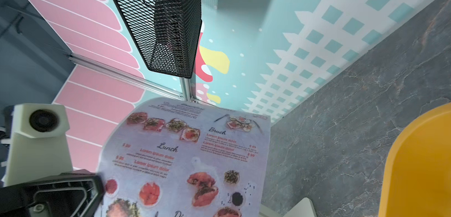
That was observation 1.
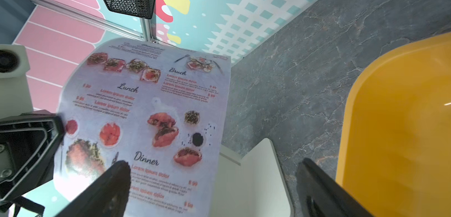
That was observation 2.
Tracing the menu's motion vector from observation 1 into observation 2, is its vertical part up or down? up
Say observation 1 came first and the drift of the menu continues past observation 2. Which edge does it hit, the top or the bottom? the top
